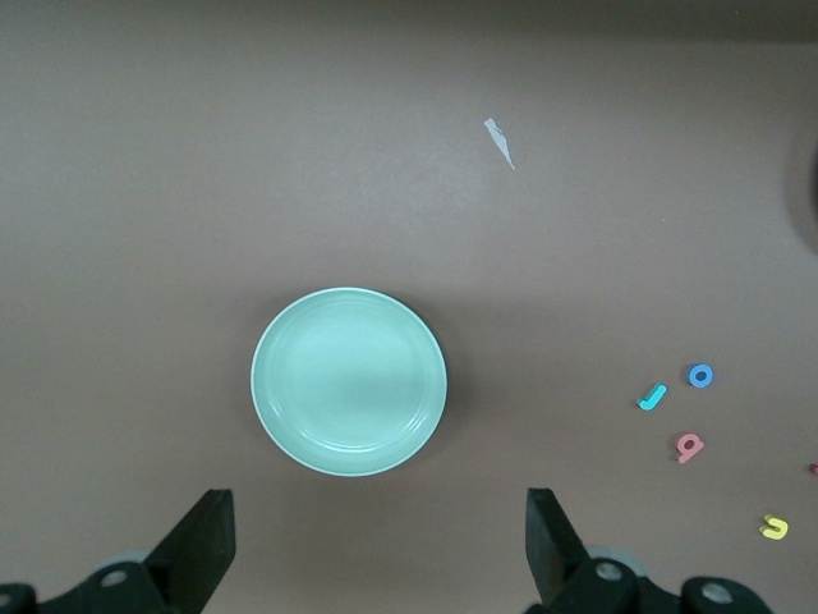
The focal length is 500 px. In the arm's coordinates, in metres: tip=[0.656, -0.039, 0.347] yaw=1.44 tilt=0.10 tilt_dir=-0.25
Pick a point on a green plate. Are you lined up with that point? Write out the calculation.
Green plate: at (348, 376)
Going straight down, the gripper lands at: (406, 313)
Error right in the image: about -0.063 m
Error up in the image: about -0.068 m
Image right, in the arm's axes = (cos(yaw), sin(yaw)) = (cos(1.44), sin(1.44)) = (0.130, 0.991)
Image up, in the arm's axes = (-sin(yaw), cos(yaw)) = (-0.991, 0.130)
Move = error right * image right + error up * image up = -0.063 * (0.130, 0.991) + (-0.068) * (-0.991, 0.130) = (0.059, -0.071) m
Goal = tip + move = (0.656, -0.039) + (0.059, -0.071) = (0.715, -0.110) m
Distance to move = sqrt(0.059^2 + (-0.071)^2) = 0.092 m
Lined up (within 0.02 m)? 0.092 >= 0.02, so no
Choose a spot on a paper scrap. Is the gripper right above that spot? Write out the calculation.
Paper scrap: at (490, 122)
Going straight down, the gripper lands at: (406, 313)
Error right in the image: about 0.086 m
Error up in the image: about 0.184 m
Image right, in the arm's axes = (cos(yaw), sin(yaw)) = (cos(1.44), sin(1.44)) = (0.130, 0.991)
Image up, in the arm's axes = (-sin(yaw), cos(yaw)) = (-0.991, 0.130)
Move = error right * image right + error up * image up = 0.086 * (0.130, 0.991) + 0.184 * (-0.991, 0.130) = (-0.171, 0.109) m
Goal = tip + move = (0.656, -0.039) + (-0.171, 0.109) = (0.485, 0.070) m
Distance to move = sqrt((-0.171)^2 + 0.109^2) = 0.203 m
Lined up (within 0.02 m)? 0.203 >= 0.02, so no
